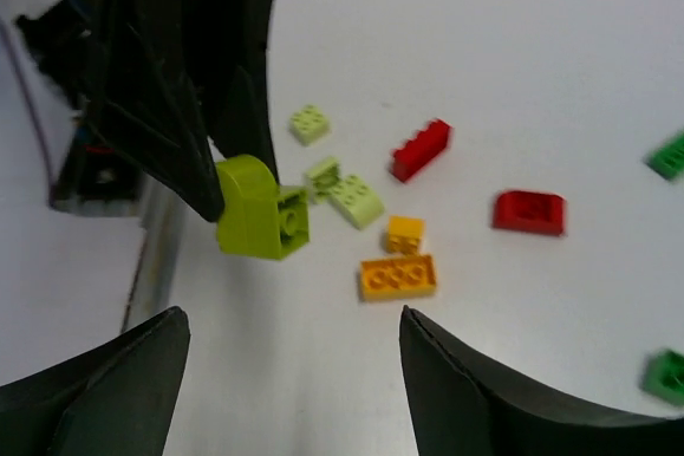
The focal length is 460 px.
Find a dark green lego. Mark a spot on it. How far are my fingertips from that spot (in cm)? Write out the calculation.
Where the fingertips would meet: at (293, 319), depth ≈ 14.9 cm
Dark green lego: at (669, 372), depth ≈ 34.7 cm
Forward = object depth − fingertip depth = 34.7 − 14.9 = 19.8 cm
Right of the fingertips ≈ 27.6 cm
Down from the fingertips ≈ 6.3 cm
Total distance = √(forward² + right² + down²) = √(19.8² + 27.6² + 6.3²) = 34.5 cm
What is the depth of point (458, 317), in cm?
40.2
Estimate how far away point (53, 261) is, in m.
0.475
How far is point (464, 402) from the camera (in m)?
0.088
